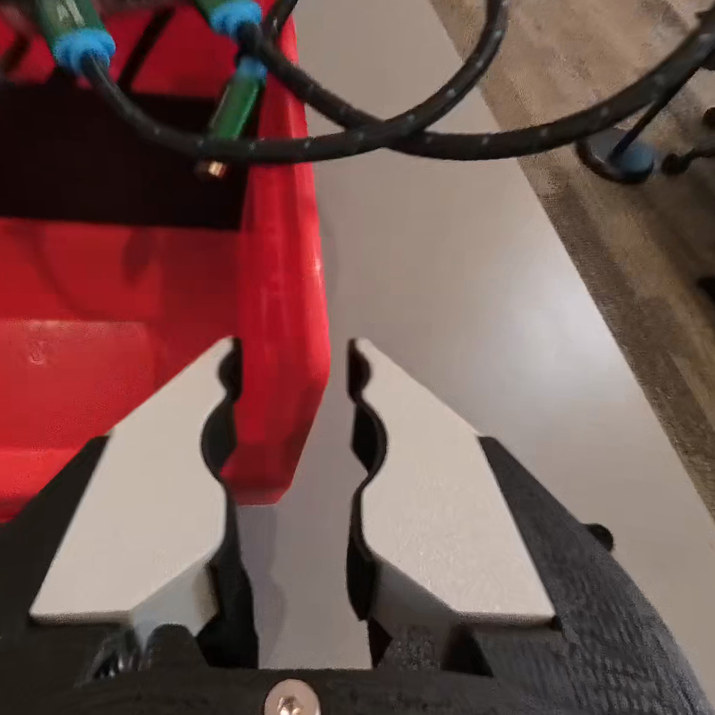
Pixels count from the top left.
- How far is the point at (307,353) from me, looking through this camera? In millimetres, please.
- 116mm.
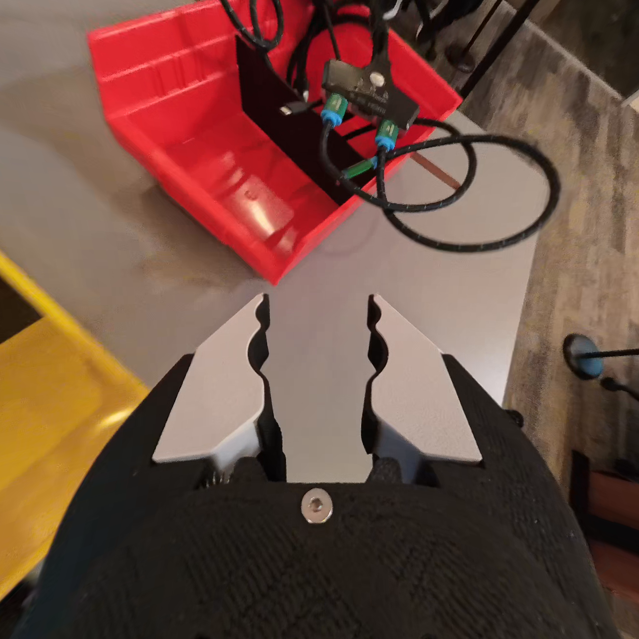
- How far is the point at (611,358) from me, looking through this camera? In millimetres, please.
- 1485mm.
